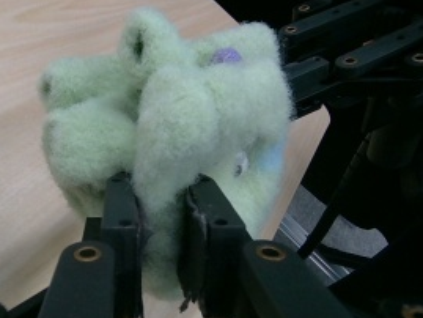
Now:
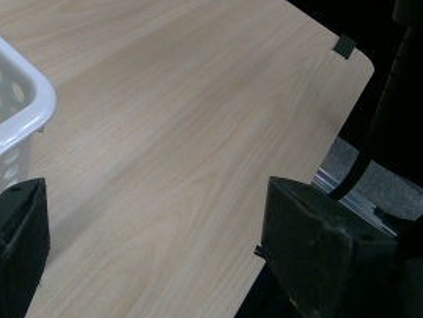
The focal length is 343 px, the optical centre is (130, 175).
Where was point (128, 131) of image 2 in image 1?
hidden
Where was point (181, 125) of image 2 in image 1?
hidden
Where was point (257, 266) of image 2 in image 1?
out of view
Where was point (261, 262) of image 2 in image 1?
out of view
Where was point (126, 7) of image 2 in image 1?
[93, 24]
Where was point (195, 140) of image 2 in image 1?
hidden
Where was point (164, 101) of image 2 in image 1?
hidden
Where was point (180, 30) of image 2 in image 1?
hidden
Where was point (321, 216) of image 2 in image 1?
on the gripper
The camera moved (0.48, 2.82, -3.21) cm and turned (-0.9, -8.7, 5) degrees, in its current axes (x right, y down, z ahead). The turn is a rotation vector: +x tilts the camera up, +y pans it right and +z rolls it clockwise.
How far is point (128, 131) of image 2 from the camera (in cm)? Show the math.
Same point in image 1: hidden, so can't triangulate
Depth by eye ≈ 24.9 cm
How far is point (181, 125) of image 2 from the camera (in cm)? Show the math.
Same point in image 1: hidden, so can't triangulate
Depth by eye ≈ 26.6 cm
